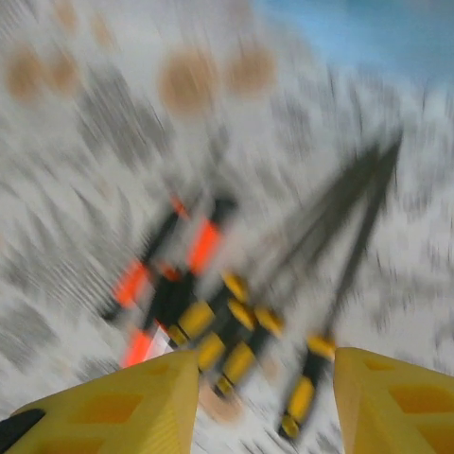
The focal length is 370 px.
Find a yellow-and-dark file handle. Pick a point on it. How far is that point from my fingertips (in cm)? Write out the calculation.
Where the fingertips would meet: pixel (266, 367), depth ≈ 9.3 cm
Yellow-and-dark file handle: pixel (238, 363), depth ≈ 20.8 cm
Forward = object depth - fingertip depth = 20.8 - 9.3 = 11.5 cm
Right of the fingertips ≈ -1.4 cm
Down from the fingertips ≈ 4.2 cm
Distance = √(forward² + right² + down²) = √(11.5² + (-1.4)² + 4.2²) = 12.3 cm
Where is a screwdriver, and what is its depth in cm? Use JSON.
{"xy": [321, 345], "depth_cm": 20.0}
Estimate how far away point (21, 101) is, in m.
0.281
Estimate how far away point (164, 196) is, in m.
0.237
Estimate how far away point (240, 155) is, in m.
0.216
